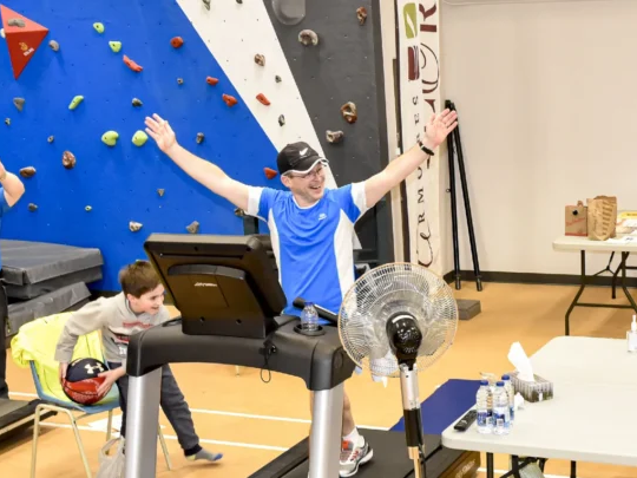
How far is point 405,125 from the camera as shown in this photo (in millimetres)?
8025

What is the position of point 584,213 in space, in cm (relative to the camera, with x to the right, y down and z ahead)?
(190, -19, 801)

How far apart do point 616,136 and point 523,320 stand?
1929mm

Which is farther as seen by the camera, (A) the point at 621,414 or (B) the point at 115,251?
(B) the point at 115,251

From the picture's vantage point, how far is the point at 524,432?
3762 mm

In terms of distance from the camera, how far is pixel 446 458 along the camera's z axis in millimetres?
4898

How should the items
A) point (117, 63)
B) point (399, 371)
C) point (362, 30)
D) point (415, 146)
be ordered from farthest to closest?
point (117, 63) → point (362, 30) → point (415, 146) → point (399, 371)

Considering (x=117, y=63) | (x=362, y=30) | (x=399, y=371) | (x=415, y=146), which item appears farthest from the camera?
(x=117, y=63)

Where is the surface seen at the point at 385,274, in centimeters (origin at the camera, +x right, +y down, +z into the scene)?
(22, 11, 361)

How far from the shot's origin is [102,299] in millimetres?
5390

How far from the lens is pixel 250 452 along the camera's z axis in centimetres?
602

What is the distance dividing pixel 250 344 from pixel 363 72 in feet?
15.4

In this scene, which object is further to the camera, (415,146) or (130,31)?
(130,31)

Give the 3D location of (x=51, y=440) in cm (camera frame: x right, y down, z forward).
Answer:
(-154, 116, 639)

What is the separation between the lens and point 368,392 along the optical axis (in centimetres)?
702

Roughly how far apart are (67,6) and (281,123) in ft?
7.65

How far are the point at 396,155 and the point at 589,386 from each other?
158 inches

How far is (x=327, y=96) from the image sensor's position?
8.34m

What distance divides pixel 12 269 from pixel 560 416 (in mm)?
6041

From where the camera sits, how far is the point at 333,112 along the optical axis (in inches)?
328

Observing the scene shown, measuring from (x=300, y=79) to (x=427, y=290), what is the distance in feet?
16.8

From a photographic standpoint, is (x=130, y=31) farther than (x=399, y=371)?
Yes

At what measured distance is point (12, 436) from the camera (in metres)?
6.48
